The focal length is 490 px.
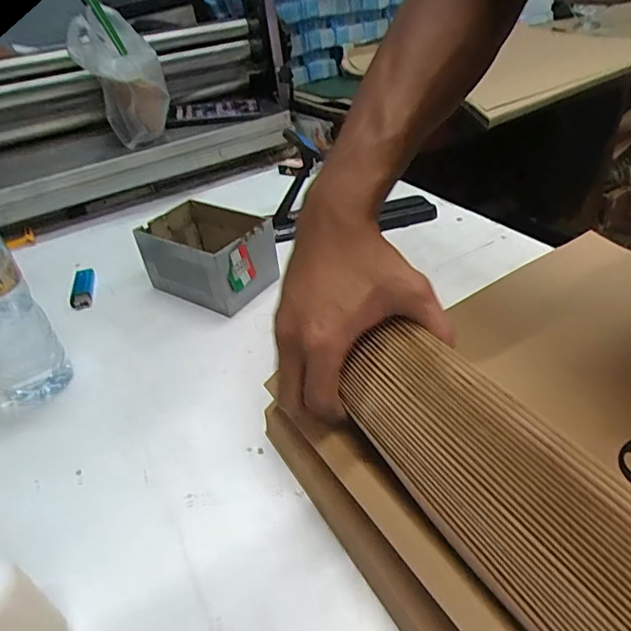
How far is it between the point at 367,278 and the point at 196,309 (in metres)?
0.347

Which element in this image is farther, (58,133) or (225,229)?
(58,133)

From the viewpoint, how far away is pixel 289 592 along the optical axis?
32.5cm

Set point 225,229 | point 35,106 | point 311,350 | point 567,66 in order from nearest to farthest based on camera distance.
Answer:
1. point 311,350
2. point 225,229
3. point 35,106
4. point 567,66

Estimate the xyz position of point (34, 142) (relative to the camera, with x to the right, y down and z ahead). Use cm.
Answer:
(-43.9, -27.1, 79.2)

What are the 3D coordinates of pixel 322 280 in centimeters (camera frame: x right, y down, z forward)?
(0.4, -2.1, 29.8)

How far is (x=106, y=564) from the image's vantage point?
1.183 ft

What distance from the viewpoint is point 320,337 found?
0.295 m

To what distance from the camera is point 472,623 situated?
0.789 feet

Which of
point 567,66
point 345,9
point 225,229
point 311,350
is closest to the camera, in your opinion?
point 311,350

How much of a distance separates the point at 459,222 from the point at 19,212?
0.636m

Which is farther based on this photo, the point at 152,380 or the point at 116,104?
the point at 116,104

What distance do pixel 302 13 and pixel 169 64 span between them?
327mm

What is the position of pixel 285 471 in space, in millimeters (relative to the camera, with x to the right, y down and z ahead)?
(-24, 127, 400)

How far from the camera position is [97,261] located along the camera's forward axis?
70.5 cm

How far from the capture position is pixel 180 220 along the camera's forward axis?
0.649 m

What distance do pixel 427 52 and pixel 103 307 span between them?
1.497 feet

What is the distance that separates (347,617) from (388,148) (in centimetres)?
30.2

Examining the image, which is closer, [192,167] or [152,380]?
[152,380]

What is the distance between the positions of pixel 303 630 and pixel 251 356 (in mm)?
271

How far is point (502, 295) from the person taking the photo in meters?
0.499

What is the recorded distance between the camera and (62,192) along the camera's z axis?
753 millimetres

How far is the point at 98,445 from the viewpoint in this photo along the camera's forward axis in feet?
1.471
